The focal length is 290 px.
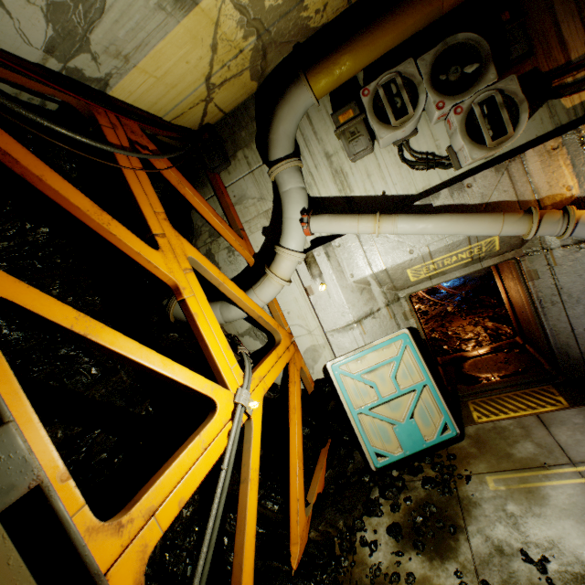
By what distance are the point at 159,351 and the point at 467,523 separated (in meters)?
5.35

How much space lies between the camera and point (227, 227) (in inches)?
221

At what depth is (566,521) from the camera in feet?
11.0

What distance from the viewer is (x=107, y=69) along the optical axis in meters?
3.69

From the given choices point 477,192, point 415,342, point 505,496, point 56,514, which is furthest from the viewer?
point 415,342

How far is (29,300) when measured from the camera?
7.82 ft

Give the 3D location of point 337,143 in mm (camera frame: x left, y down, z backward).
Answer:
(-815, -2692, -5270)

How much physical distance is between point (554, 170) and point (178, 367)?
19.0ft

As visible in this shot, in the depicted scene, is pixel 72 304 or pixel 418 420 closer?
pixel 72 304

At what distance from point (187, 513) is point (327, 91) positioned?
22.7 feet

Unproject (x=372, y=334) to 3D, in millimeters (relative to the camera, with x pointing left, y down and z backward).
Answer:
(-1532, 796, -5602)

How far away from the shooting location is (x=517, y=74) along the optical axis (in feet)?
14.1

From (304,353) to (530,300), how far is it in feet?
14.2

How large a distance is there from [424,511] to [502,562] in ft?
3.32

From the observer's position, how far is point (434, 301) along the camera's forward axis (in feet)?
38.7

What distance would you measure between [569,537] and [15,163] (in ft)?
22.5

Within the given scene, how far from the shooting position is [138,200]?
384cm

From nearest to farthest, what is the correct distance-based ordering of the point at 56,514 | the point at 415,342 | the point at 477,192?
the point at 56,514
the point at 477,192
the point at 415,342

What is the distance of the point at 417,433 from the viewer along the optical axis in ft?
16.3

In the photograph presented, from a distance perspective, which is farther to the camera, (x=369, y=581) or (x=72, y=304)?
(x=72, y=304)

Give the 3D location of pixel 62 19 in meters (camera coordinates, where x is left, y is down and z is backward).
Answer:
(2.32, -2.76, -2.96)

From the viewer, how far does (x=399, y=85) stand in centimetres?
421

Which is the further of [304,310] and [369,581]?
[304,310]
